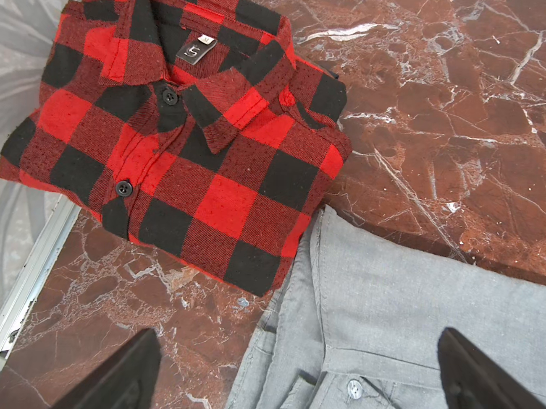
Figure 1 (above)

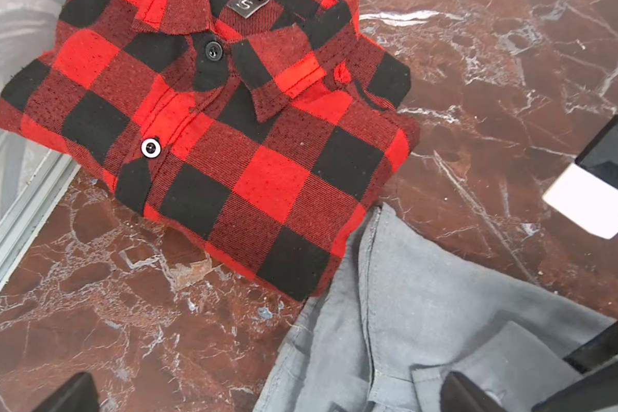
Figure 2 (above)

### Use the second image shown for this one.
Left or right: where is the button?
left

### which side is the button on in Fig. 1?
left

